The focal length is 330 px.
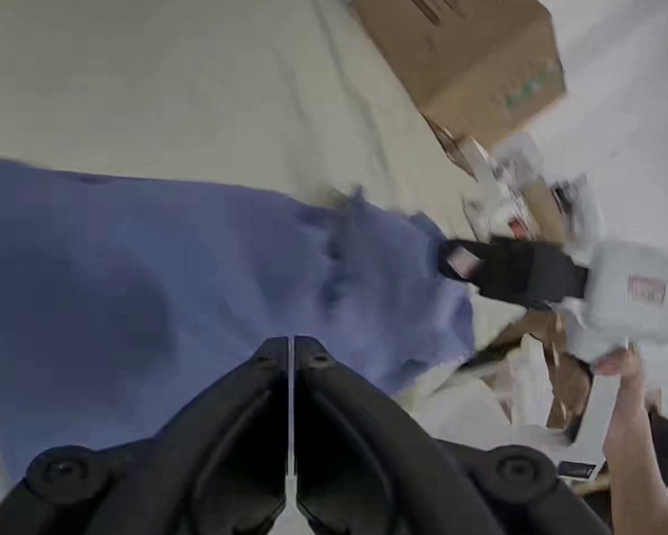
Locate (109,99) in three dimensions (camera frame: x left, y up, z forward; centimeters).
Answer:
(15.4, 11.0, 16.5)

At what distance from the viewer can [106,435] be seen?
4.52 inches

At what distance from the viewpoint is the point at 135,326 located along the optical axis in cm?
14.0

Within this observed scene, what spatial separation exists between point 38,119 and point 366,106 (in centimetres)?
48.7

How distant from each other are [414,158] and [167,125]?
47.8 centimetres

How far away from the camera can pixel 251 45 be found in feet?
1.055

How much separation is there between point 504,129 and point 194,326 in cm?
125.8

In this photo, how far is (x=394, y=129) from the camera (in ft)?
1.853

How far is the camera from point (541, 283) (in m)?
0.215

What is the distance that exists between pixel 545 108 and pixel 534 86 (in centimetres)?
21.4

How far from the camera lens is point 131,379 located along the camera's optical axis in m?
0.132

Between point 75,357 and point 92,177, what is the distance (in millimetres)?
104

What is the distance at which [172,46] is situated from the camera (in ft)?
0.733

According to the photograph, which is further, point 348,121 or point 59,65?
point 348,121

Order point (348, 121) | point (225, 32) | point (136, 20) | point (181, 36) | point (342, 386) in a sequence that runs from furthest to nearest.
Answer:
1. point (348, 121)
2. point (225, 32)
3. point (181, 36)
4. point (136, 20)
5. point (342, 386)

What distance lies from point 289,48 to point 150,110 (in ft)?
0.970

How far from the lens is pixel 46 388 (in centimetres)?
10.0

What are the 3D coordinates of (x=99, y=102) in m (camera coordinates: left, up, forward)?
(0.156, 0.105, 0.158)

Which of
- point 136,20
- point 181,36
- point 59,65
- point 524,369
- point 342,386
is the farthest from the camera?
point 524,369

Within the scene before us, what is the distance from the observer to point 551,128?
4.685 ft

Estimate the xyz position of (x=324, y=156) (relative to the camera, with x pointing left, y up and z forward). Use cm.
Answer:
(0.9, 11.9, 33.8)

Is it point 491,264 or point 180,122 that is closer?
point 180,122

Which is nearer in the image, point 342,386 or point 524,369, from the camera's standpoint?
point 342,386
